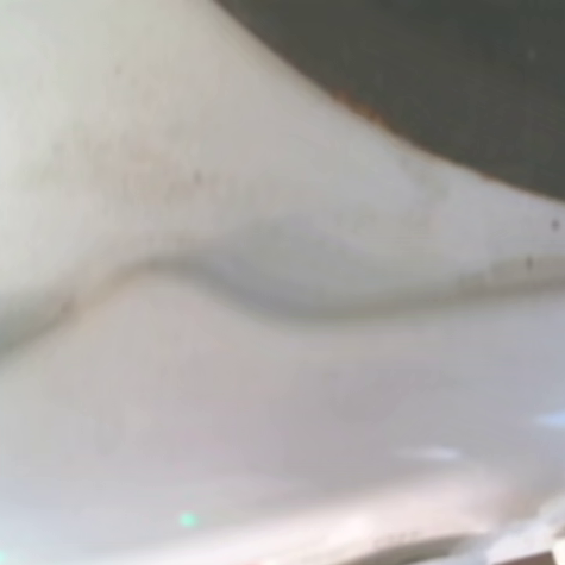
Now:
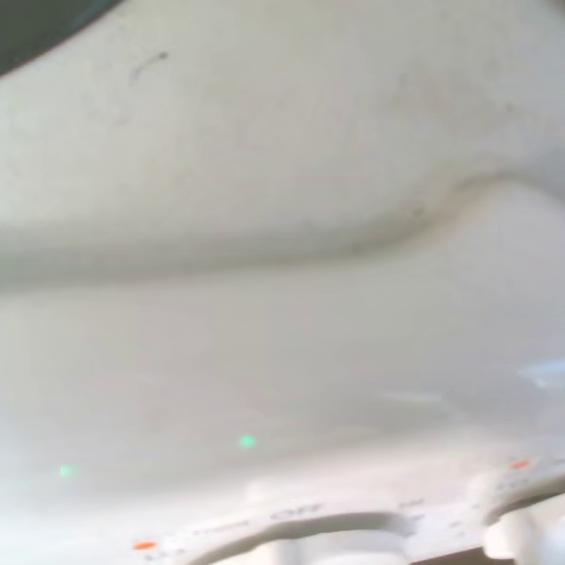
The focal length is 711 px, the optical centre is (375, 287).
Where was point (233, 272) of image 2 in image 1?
out of view
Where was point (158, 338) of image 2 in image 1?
out of view
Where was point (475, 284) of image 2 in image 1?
[96, 401]
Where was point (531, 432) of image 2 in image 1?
[224, 551]
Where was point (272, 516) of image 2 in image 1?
out of view
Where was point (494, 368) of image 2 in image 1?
[128, 497]
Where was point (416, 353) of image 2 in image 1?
[16, 488]
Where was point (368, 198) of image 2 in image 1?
[1, 288]
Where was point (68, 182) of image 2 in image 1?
out of view
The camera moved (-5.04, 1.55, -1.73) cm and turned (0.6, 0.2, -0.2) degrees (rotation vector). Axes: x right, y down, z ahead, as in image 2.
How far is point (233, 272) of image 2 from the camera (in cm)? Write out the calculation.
In image 1: out of view, so can't triangulate
Estimated depth ~ 10.0 cm
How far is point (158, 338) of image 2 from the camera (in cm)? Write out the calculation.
In image 1: out of view, so can't triangulate
Estimated depth ~ 9.5 cm
